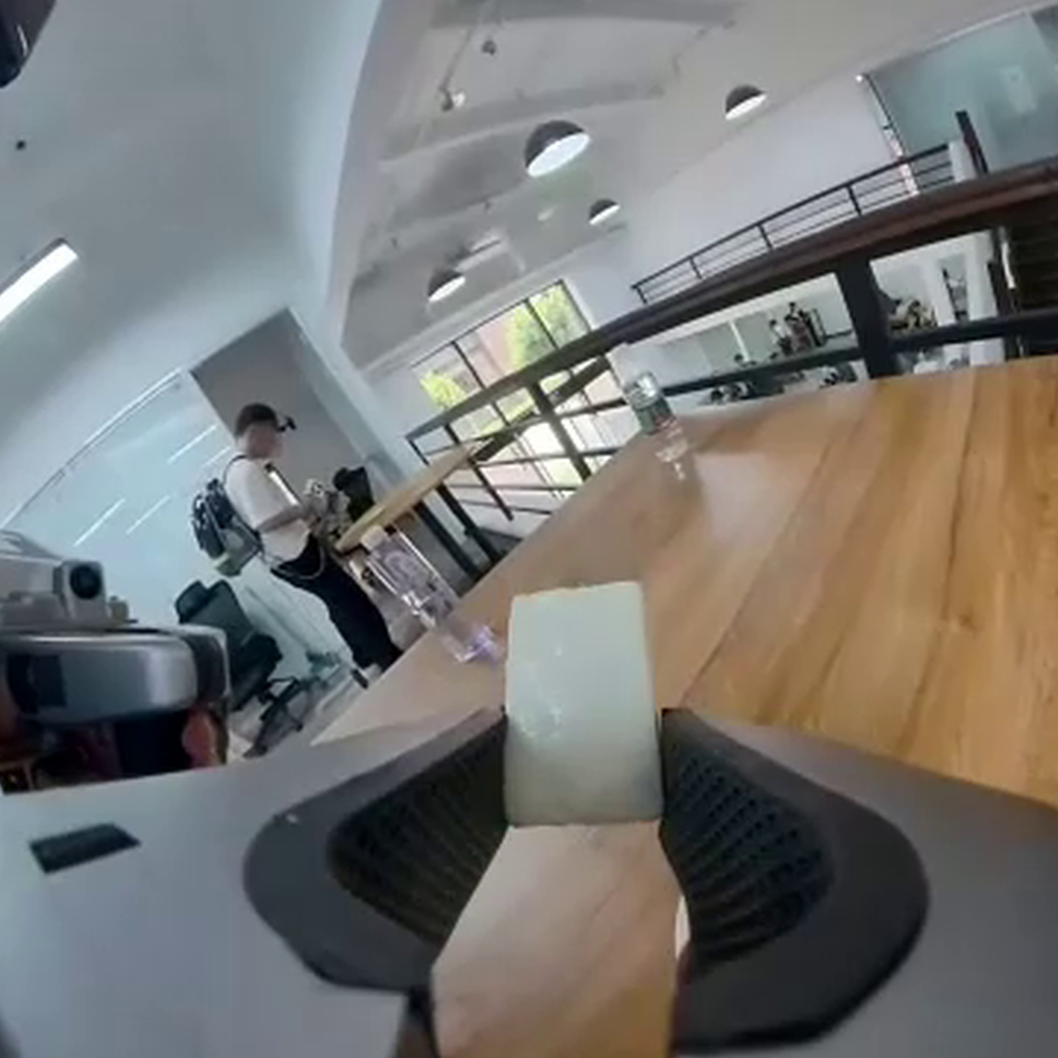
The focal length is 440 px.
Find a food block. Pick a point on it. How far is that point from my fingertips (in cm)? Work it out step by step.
Where the fingertips would meet: at (553, 709), depth ≈ 10.7 cm
Food block: at (586, 706), depth ≈ 10.1 cm
Ahead = object depth − fingertip depth = 10.1 − 10.7 = -0.6 cm
Right of the fingertips ≈ 0.8 cm
Down from the fingertips ≈ -0.3 cm
Straight-line distance = √(ahead² + right² + down²) = √((-0.6)² + 0.8² + (-0.3)²) = 1.0 cm
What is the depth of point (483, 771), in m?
0.092
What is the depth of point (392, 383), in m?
5.154
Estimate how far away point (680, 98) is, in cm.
379.4
